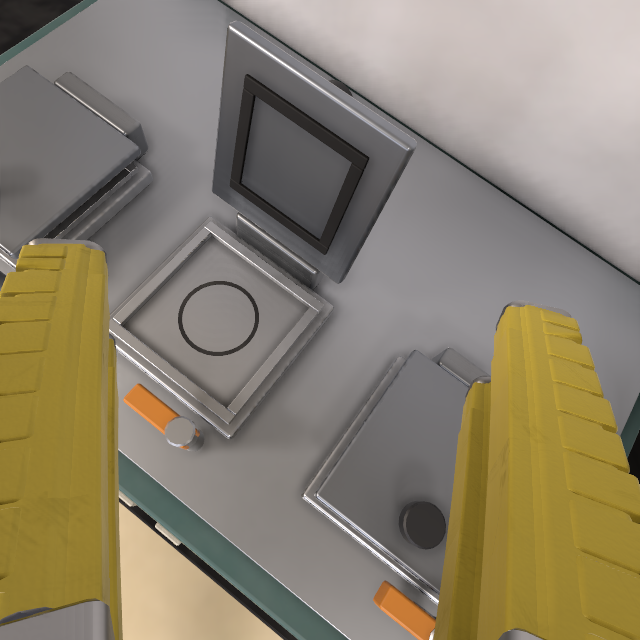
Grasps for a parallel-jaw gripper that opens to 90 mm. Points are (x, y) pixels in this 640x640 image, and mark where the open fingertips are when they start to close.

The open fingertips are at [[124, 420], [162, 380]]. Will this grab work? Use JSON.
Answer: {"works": true}

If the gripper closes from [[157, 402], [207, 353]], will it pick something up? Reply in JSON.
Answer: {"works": false, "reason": "finger_hits_object"}

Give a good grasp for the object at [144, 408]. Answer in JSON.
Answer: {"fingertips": [[146, 444], [191, 398]]}

